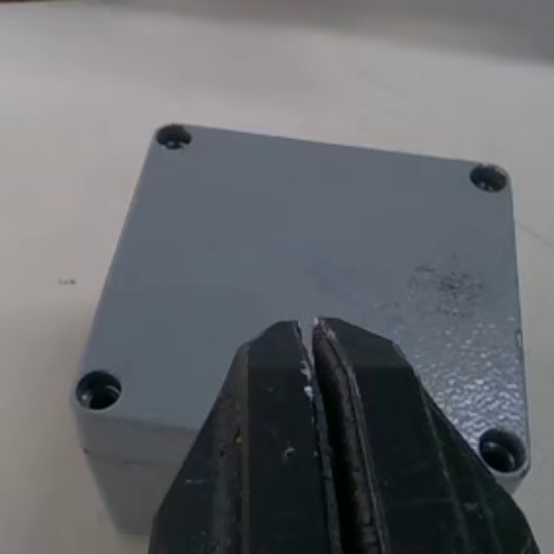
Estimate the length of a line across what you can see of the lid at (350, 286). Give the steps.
Real size: about 7.4 cm
Endpoints: (102, 300), (515, 277)
Size in the image = sqrt((515 - 102)^2 + (300 - 277)^2) = 414 px
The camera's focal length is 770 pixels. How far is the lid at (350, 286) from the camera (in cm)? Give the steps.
Depth = focal length * real size / size in the image = 770 * 7.4 / 414 = 13.8 cm
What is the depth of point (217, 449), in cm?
7.1
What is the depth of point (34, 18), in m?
0.27
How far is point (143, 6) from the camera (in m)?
0.28
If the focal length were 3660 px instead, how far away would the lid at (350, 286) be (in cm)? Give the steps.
Depth = focal length * real size / size in the image = 3660 * 7.4 / 414 = 65.4 cm
